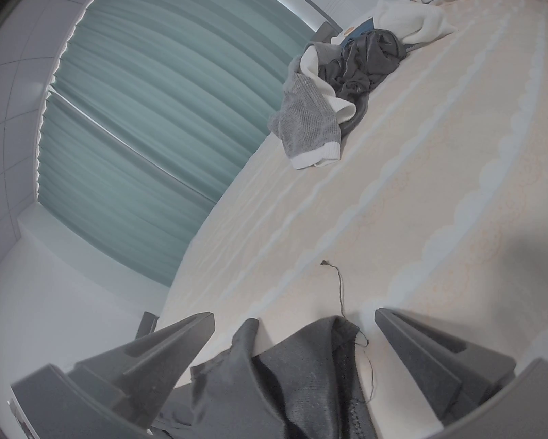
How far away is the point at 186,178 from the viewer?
1568mm

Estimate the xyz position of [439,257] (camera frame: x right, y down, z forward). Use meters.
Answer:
(0.089, 0.020, 0.070)

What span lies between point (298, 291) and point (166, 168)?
1790mm

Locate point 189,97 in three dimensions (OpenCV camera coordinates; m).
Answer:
(-0.704, -0.990, 1.214)

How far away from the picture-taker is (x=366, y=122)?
20.5 centimetres

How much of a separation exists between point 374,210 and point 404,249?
4.4 centimetres

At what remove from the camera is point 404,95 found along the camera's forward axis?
16.4cm

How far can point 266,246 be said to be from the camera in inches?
9.68

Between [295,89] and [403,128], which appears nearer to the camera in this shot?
[403,128]

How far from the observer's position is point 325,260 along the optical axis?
143 millimetres

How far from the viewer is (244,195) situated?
57.0cm

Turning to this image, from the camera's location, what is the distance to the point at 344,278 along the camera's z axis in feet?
0.385

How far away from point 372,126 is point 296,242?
0.175 m

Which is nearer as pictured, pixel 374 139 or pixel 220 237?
pixel 374 139

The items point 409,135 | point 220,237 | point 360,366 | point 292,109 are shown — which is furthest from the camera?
point 220,237

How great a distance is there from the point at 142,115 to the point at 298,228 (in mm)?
1809

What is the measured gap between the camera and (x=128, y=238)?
182.1 cm

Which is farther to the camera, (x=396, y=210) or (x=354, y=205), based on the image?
(x=354, y=205)

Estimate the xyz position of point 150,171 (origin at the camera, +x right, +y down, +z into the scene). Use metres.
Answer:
(-1.197, -0.465, 1.500)

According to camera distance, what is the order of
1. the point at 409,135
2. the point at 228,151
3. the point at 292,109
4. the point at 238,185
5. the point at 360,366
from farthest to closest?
the point at 228,151 → the point at 238,185 → the point at 292,109 → the point at 409,135 → the point at 360,366

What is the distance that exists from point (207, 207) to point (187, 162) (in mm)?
479

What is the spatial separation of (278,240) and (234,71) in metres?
1.549

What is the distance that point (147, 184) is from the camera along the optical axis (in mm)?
1560
